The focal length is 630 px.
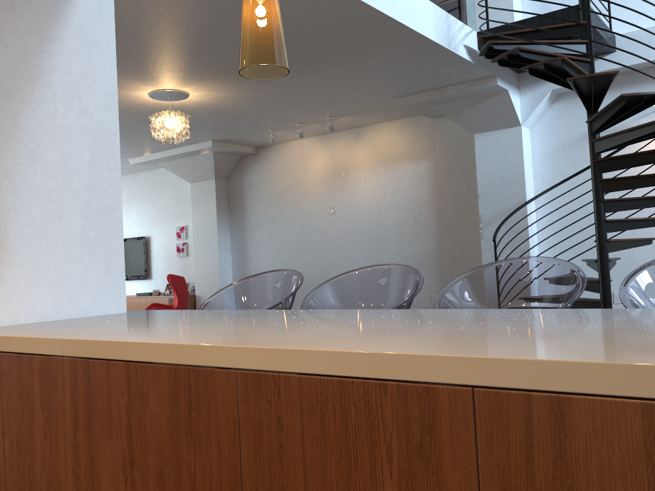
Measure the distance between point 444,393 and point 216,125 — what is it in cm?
790

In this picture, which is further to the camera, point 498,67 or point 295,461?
point 498,67

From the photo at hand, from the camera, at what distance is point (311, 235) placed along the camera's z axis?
9.72 meters

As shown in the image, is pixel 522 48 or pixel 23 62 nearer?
pixel 23 62

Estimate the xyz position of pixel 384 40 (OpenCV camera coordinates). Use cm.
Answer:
(51, -183, 561)

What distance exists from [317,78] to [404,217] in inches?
109

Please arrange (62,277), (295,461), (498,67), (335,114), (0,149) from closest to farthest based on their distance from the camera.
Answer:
1. (295,461)
2. (0,149)
3. (62,277)
4. (498,67)
5. (335,114)

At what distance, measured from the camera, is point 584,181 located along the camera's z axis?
22.3ft

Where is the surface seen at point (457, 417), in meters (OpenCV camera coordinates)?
(0.23, 0.30, 1.10)

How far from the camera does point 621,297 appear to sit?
1.99m

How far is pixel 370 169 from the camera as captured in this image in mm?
9076

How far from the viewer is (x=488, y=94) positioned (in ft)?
23.9

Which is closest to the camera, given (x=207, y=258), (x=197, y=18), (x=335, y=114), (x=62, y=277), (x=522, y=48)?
(x=62, y=277)

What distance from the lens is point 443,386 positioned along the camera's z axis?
3.65 feet

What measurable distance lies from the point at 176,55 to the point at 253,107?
208cm

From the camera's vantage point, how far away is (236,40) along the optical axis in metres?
5.42

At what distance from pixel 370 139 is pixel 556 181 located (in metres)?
2.74

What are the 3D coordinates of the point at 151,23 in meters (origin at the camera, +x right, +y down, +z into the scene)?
(-1.39, -1.74, 4.96)

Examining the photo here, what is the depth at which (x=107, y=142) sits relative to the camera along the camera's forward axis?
2866 mm

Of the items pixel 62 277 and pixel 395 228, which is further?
pixel 395 228

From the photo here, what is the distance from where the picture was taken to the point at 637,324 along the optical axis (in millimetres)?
1395

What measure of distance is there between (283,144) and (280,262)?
1873 mm

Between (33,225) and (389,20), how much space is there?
355cm
